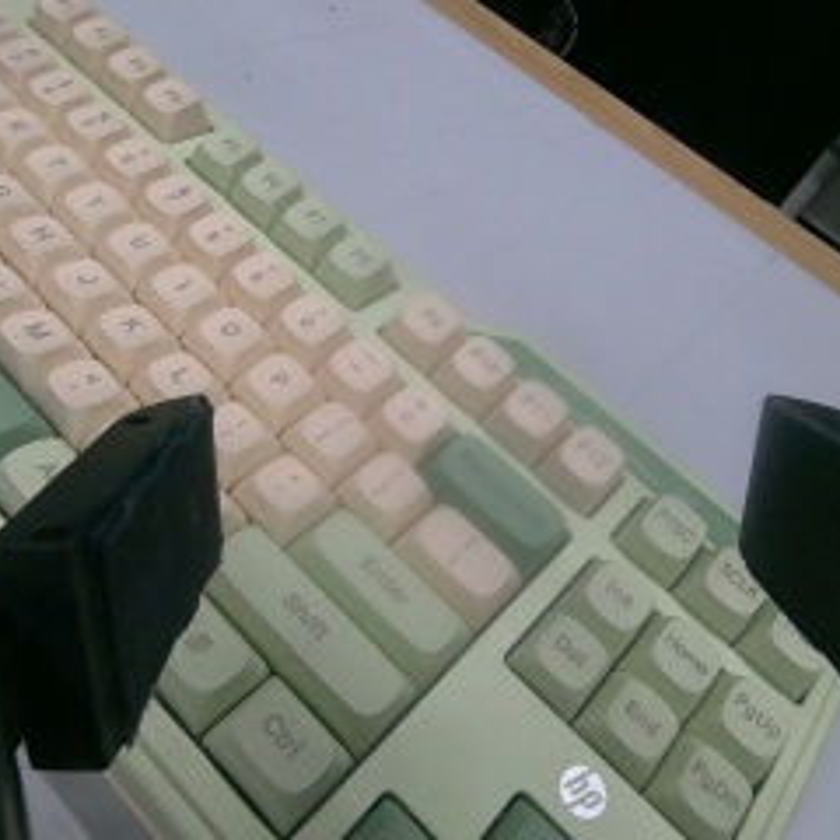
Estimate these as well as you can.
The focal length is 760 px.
Q: Horizontal position check: is the keyboard at (491, 656) right or left of the ctrl key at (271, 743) in the image? Format: JSON
A: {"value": "right"}
Q: Is the ctrl key narrower than a width of 4 cm? Format: JSON
A: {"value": true}
Q: Which direction, right or left, would a robot push the ctrl key to get it to the small logo badge? Format: JSON
A: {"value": "right"}
Q: Taking the keyboard at (491, 656) as the starting point, is the small logo badge up or down in the frame? Format: JSON
A: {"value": "down"}
